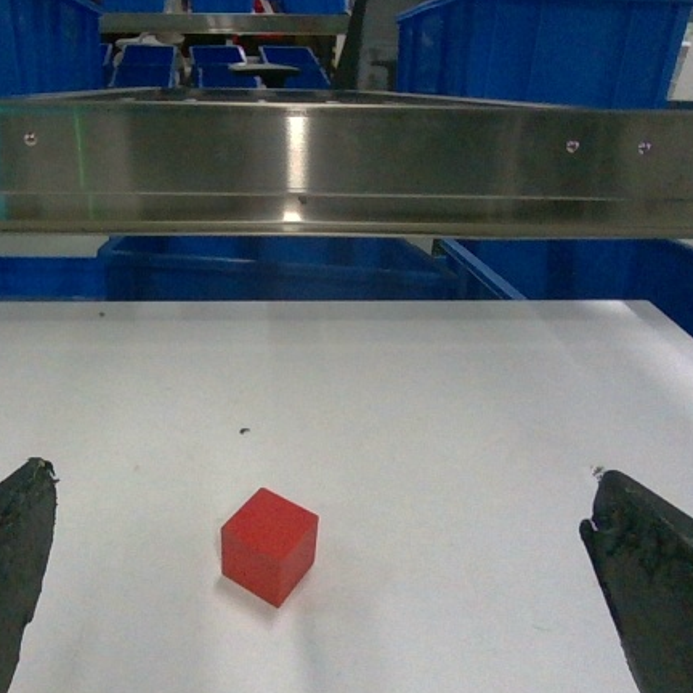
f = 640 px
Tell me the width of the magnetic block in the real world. Around 1.9 in across.
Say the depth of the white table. Close to 17.8 in.
